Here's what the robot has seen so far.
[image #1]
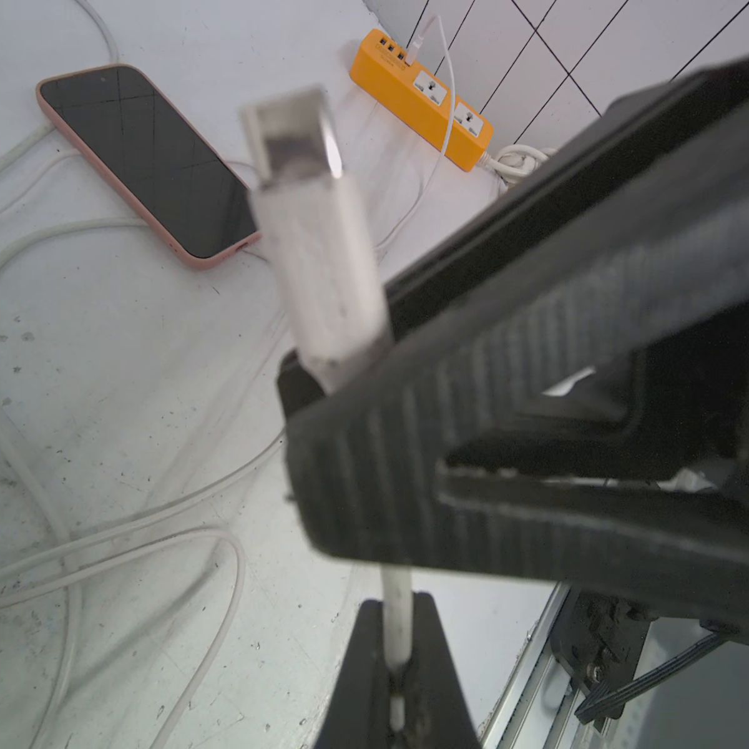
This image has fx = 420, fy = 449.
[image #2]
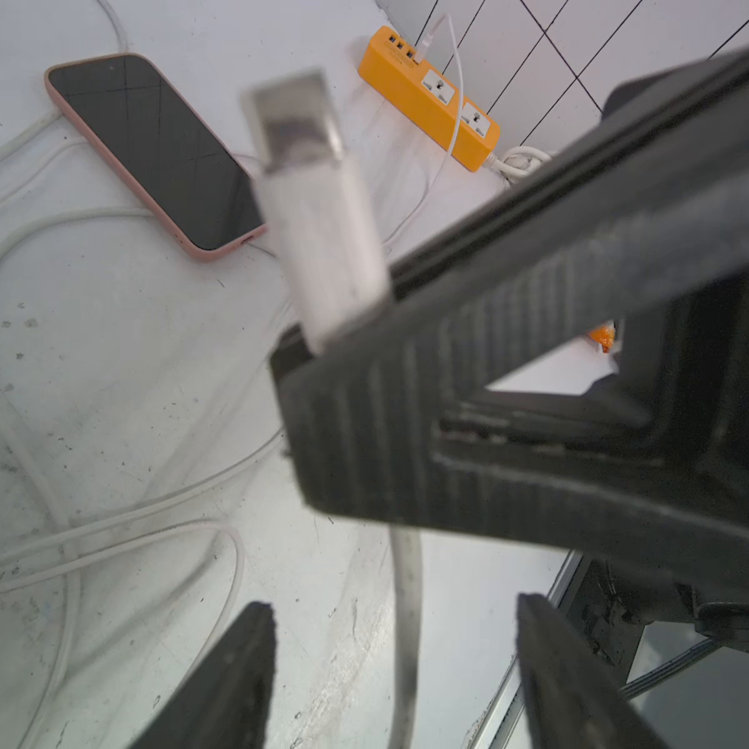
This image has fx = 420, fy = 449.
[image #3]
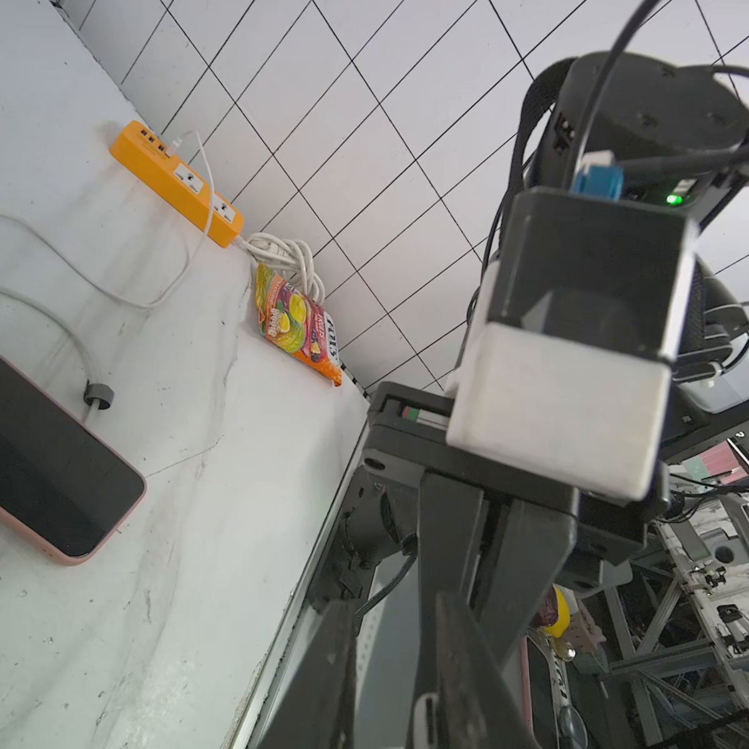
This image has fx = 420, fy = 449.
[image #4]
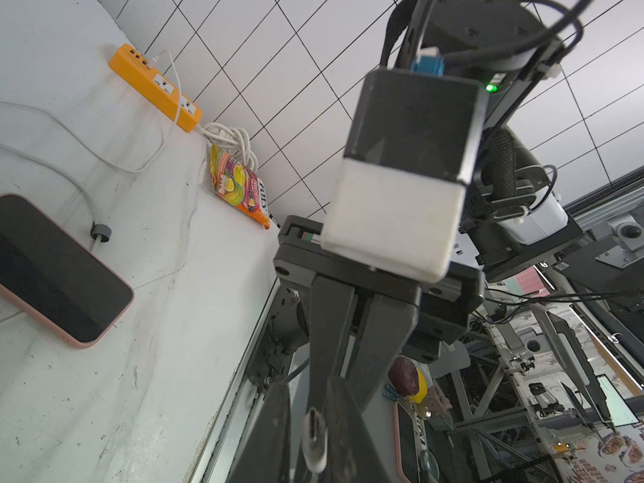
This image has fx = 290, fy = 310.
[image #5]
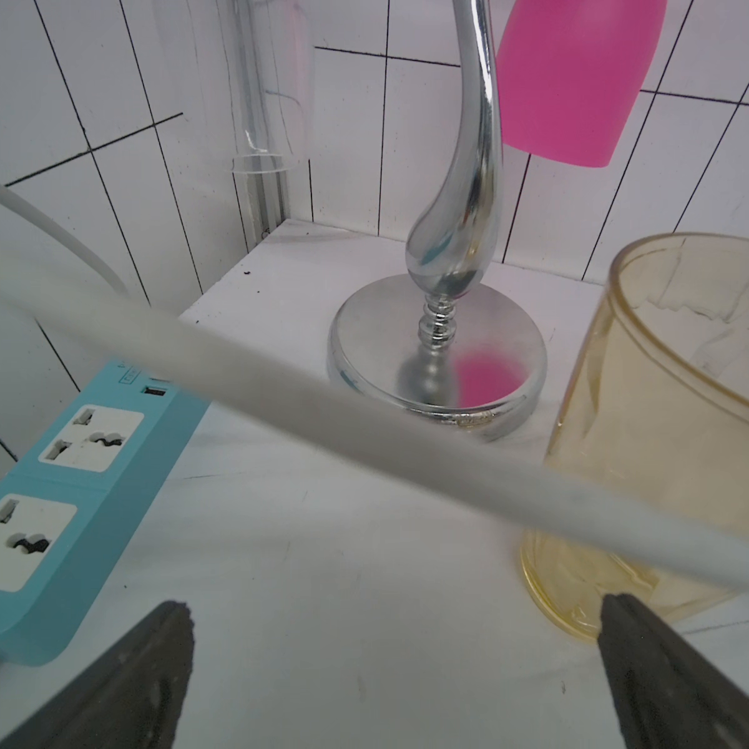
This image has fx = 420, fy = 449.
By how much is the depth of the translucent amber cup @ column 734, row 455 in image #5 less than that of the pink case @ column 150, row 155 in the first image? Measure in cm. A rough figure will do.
19
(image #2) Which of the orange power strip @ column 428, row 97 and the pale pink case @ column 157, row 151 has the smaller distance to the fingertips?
pale pink case
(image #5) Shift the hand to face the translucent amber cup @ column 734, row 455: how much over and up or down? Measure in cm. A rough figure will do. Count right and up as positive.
7, 4
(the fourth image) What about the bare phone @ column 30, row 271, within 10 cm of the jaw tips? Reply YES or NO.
NO
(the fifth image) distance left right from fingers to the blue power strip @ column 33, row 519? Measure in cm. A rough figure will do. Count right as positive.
-14
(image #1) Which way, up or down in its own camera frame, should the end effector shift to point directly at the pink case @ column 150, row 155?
up
